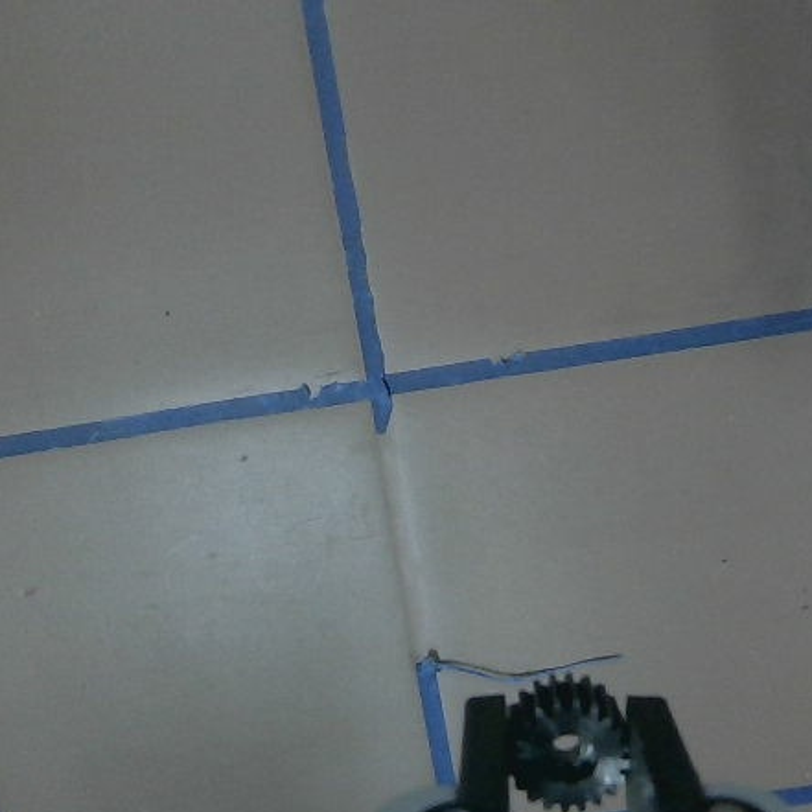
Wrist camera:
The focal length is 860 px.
Prompt: vertical gripper-frame offset to the small black toothed bearing gear?
Response: up by 0.4 inches

